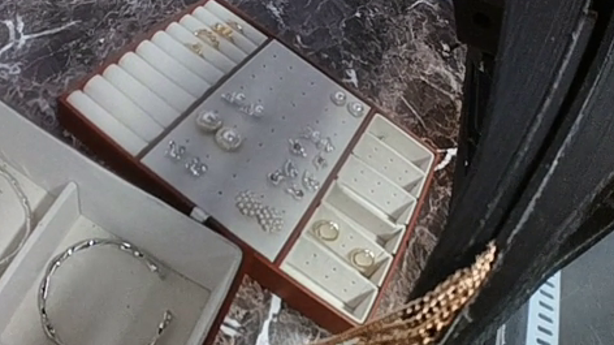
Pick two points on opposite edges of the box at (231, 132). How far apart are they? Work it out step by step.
Actual span ≈ 21.4 cm
Edges: (120, 51), (401, 256)
Span in the image = √((401 - 120)² + (256 - 51)²) = 348 px
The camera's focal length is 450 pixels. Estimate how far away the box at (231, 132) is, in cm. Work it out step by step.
Depth = focal length · actual span / span in the image = 450 · 21.4 / 348 = 27.7 cm
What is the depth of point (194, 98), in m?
0.266
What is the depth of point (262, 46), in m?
0.318
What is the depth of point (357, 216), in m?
0.268
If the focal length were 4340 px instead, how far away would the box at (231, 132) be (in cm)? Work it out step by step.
Depth = focal length · actual span / span in the image = 4340 · 21.4 / 348 = 266.9 cm
